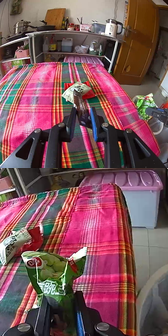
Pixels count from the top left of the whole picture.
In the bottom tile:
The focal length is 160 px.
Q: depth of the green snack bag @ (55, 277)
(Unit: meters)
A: It's roughly 0.109 meters from the lens.
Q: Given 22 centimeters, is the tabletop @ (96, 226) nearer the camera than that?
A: No
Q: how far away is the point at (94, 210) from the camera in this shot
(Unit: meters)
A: Looks like 0.340 meters.
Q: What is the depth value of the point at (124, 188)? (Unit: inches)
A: I'd say 34.5 inches.
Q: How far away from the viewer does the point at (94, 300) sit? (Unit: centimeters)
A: Its depth is about 18.6 centimeters.
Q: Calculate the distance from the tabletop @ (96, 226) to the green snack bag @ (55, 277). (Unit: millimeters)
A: About 197 millimeters, straight-line.
